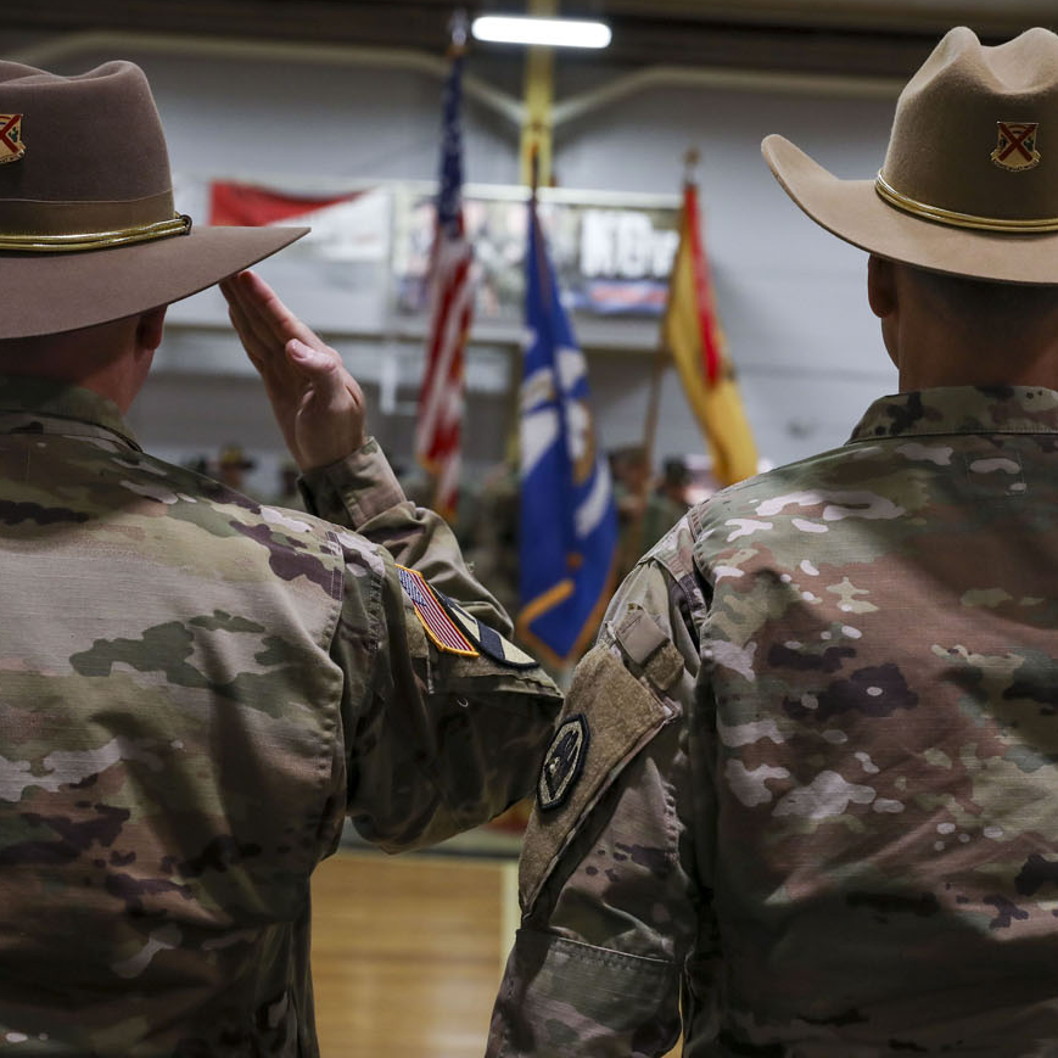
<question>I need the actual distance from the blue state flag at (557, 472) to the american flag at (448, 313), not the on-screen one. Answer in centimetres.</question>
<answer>Around 55 cm, point to point.</answer>
